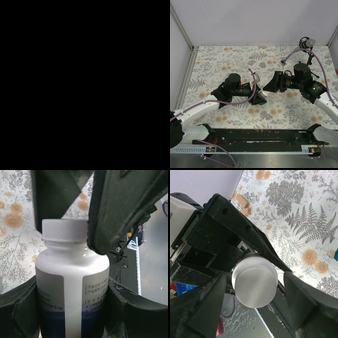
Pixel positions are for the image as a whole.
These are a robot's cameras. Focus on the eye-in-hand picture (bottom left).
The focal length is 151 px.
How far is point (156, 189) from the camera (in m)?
0.073
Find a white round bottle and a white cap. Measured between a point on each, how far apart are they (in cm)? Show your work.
White round bottle: pixel (72, 264), depth: about 8.3 cm
White cap: pixel (64, 230), depth: about 8.0 cm
Difference across the image: about 1.9 cm
Depth difference = 8.3 - 8.0 = 0.3 cm
Distance = sqrt(difference across the image^2 + depth difference^2) = sqrt(1.9^2 + 0.3^2) = 1.9 cm
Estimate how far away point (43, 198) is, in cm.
10.8
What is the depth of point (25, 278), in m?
0.329
